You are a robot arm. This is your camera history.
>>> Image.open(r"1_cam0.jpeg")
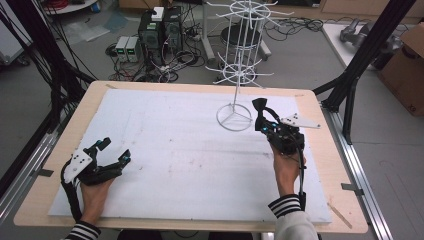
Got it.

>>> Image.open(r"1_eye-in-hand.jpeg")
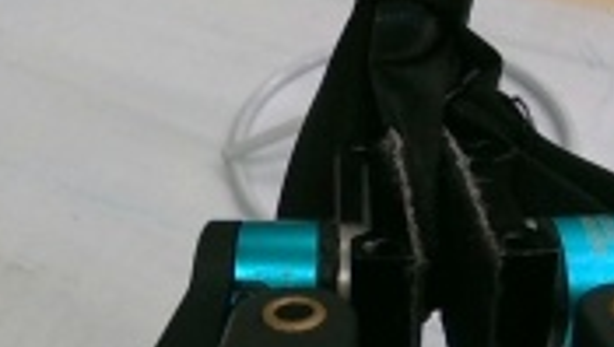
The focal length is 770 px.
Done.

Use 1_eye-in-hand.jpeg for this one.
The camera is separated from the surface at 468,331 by 9 centimetres.
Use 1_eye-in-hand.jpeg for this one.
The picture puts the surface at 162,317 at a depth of 25 centimetres.
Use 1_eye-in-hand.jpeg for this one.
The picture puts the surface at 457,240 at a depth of 9 centimetres.
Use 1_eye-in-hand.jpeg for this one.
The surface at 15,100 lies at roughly 34 centimetres from the camera.
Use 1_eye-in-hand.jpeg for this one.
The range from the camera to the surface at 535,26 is 36 centimetres.
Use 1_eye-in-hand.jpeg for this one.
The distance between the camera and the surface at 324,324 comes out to 7 centimetres.
